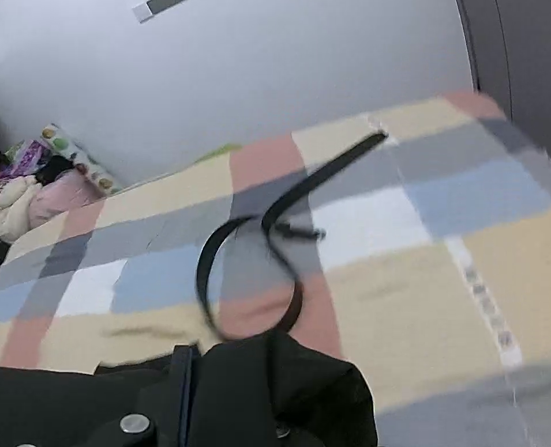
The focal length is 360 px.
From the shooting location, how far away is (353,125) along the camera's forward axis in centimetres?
88.0

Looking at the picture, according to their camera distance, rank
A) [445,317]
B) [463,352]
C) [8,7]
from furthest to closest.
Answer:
[8,7]
[445,317]
[463,352]

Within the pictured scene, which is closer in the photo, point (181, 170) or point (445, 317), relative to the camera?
point (445, 317)

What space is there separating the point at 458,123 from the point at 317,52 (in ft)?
3.641

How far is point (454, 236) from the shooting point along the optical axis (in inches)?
19.83

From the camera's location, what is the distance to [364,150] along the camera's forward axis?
30.22 inches

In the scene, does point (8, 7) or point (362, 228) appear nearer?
point (362, 228)

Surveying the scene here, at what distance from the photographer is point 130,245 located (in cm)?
81.6

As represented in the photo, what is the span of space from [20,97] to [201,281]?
201.0 cm

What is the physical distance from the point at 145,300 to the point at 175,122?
1470 mm

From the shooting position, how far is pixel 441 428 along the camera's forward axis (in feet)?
0.999

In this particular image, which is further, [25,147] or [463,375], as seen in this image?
[25,147]

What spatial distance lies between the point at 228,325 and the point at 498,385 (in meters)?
0.399

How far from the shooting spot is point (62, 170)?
6.131 ft

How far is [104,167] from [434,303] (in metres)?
2.110

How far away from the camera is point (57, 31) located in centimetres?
148.9

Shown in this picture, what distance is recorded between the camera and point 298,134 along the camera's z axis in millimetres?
934

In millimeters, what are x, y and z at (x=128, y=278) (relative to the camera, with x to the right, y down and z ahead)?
(-317, 117, 715)

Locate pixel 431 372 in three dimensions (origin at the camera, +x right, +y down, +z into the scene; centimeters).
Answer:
(19.0, 16.4, 36.1)

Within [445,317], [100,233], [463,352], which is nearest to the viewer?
[463,352]

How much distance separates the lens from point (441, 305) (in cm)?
42.6

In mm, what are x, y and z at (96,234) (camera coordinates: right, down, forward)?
(-512, 22, 929)

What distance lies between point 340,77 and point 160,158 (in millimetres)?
1130
